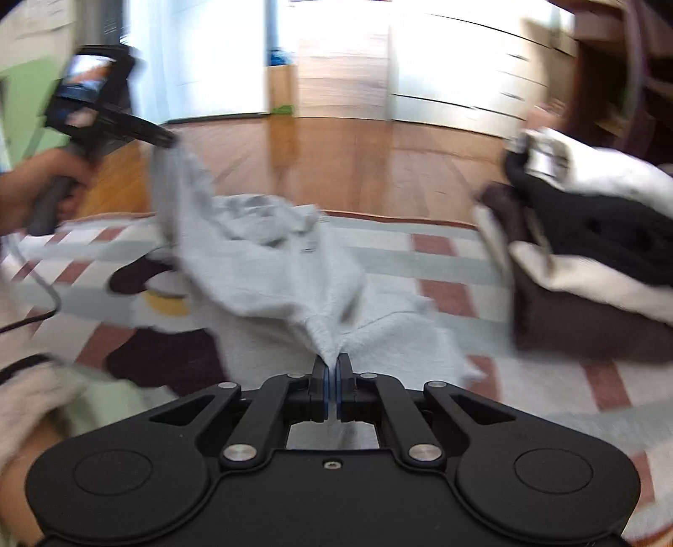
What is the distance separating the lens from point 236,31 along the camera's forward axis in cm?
118.5

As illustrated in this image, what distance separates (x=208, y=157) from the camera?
3.002 ft

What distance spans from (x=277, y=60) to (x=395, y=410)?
182.3 centimetres

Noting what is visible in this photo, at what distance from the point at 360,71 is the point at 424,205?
106.5 cm

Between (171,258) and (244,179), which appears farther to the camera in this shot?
(244,179)

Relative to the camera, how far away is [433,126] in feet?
4.38

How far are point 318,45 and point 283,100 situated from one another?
0.37 metres

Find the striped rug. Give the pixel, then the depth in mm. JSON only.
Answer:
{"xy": [454, 278], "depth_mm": 398}

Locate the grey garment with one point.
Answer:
[269,274]

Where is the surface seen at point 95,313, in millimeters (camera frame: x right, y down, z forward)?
(-317, 29, 345)

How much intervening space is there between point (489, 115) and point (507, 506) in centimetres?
176.4

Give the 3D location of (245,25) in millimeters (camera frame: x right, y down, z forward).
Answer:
(-433, -1375, 1158)

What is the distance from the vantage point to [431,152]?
96.2 cm

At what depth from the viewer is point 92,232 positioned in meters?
0.53

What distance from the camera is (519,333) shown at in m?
0.29

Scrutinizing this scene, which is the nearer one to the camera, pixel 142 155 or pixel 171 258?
pixel 171 258

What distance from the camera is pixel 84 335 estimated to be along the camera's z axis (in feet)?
1.03

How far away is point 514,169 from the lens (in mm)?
339

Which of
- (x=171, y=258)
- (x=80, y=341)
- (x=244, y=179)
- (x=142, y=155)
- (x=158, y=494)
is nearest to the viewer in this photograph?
(x=158, y=494)
